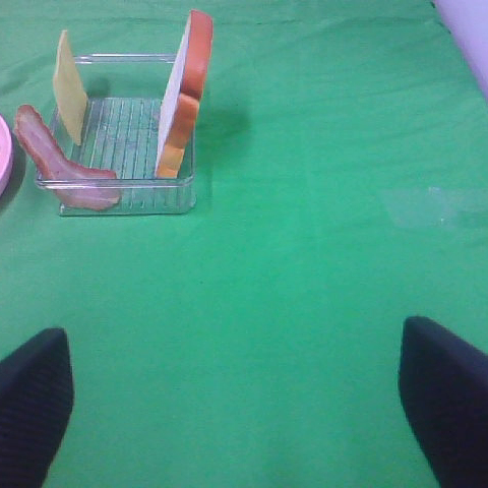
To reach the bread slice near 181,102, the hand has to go left.
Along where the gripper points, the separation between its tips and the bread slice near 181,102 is 12.9 inches.
